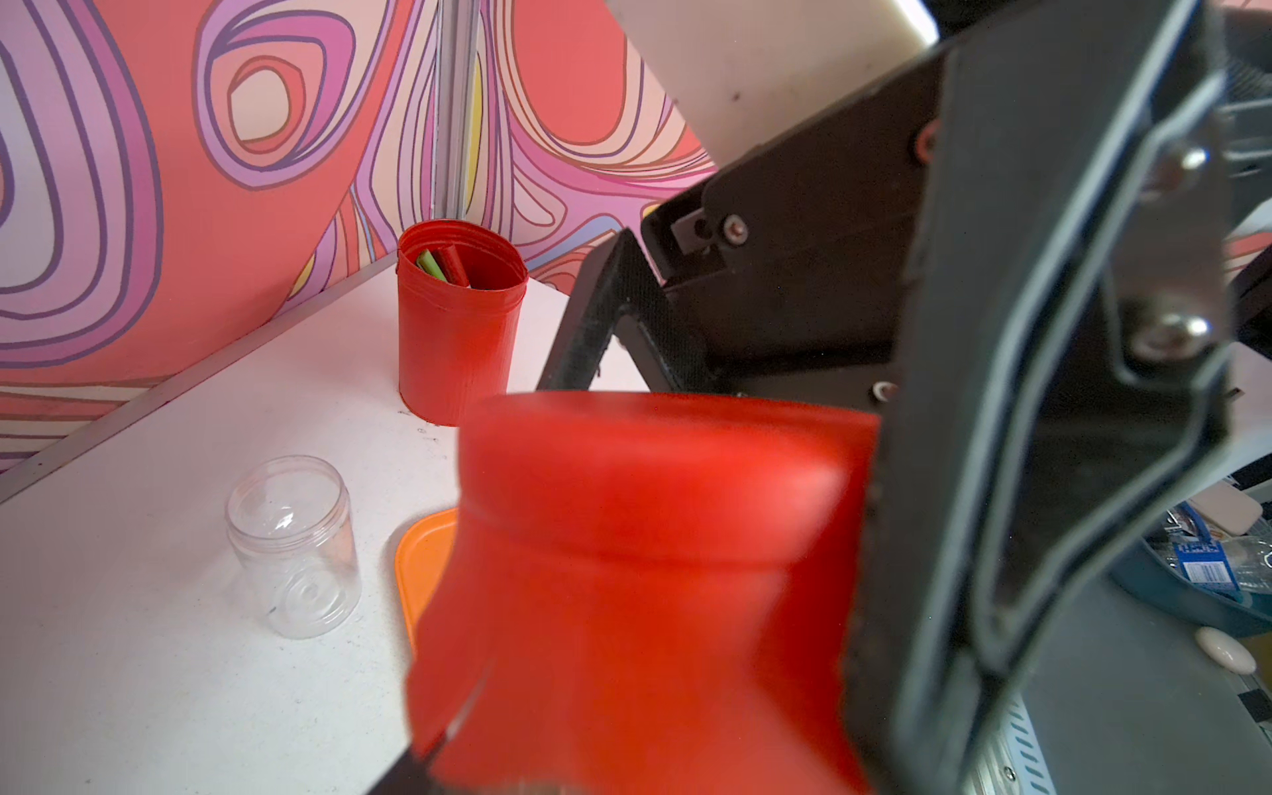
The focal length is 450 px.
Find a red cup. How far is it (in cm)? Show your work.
Pixel: (457, 324)
Edges: (399, 322), (517, 322)
Apparent size = 517 - 399 = 118 px
True size ≈ 9.8 cm
Depth = focal length × true size / apparent size = 450 × 9.8 / 118 = 37.4 cm
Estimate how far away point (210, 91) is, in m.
0.354
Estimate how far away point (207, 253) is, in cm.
39.7
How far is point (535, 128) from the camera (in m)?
0.621
